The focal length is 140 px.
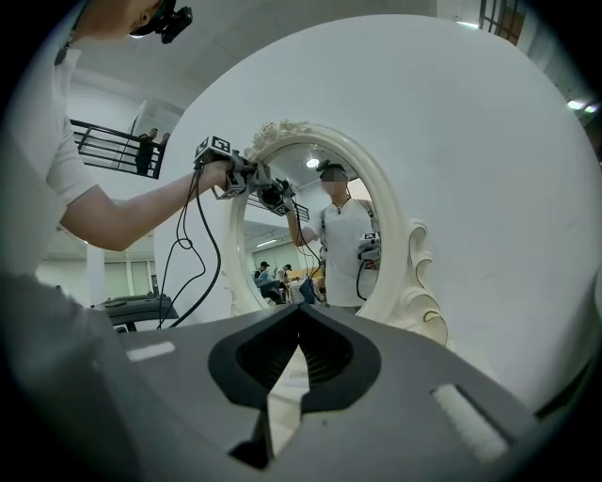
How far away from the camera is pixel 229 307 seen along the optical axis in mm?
487

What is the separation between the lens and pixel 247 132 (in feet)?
1.567

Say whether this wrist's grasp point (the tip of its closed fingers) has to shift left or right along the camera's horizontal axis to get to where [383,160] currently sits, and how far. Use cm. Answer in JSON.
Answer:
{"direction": "right", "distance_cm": 18.6}

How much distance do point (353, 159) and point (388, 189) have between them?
0.340 ft

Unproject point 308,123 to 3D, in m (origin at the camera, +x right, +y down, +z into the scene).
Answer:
(0.023, -0.319, 0.335)

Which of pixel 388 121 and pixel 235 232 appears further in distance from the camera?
pixel 235 232

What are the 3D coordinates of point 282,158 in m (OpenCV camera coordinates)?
(-0.061, -0.264, 0.437)

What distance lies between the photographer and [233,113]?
21.75 inches

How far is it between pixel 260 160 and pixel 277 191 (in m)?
0.128

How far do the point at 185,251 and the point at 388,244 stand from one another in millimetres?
980

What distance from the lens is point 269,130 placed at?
0.376 metres

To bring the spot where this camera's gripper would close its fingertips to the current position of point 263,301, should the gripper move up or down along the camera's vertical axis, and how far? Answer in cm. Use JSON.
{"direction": "down", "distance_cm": 16.6}

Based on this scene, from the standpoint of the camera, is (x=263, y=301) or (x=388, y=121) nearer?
(x=388, y=121)

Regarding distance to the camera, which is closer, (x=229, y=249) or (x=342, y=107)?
(x=342, y=107)

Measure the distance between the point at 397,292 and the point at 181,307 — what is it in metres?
1.268

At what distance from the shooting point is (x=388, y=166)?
25.6 centimetres

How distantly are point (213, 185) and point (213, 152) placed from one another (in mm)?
82

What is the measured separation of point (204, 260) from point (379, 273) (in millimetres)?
696

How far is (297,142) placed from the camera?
0.381 meters

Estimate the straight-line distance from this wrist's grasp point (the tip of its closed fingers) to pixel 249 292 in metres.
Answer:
0.410

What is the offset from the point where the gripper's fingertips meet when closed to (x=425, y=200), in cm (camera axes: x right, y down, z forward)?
(25.7, -12.9, 12.0)

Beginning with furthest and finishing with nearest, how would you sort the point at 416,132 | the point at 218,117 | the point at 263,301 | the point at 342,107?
the point at 218,117 > the point at 263,301 > the point at 342,107 > the point at 416,132

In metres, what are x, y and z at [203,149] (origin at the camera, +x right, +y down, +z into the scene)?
(-0.234, -0.214, 0.271)

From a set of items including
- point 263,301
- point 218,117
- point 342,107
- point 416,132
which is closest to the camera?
point 416,132

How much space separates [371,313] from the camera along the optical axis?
26.7cm

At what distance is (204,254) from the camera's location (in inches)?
23.21

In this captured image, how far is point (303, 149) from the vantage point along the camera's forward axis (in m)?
0.395
